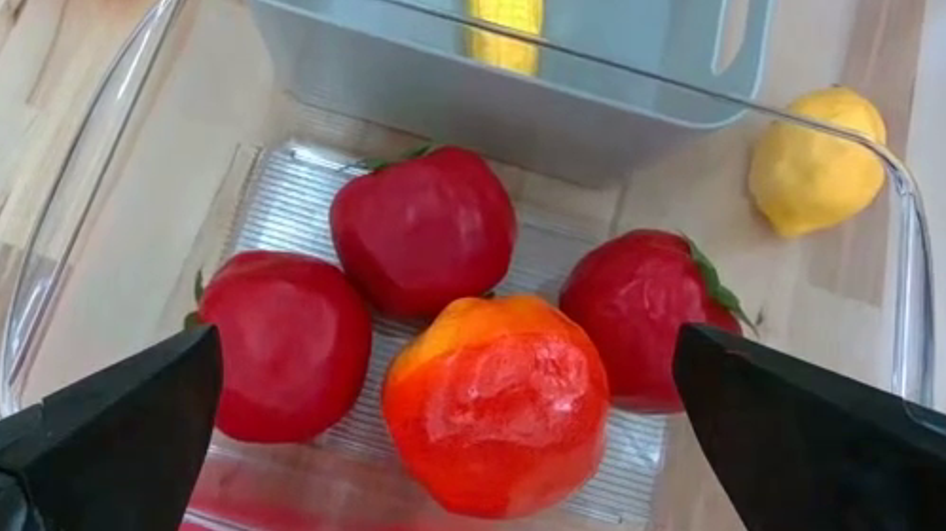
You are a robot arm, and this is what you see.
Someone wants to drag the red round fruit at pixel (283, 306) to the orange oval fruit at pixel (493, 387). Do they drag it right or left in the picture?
right
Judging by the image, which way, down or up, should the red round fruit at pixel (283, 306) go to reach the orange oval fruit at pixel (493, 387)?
down
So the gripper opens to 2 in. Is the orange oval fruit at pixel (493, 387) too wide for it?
yes
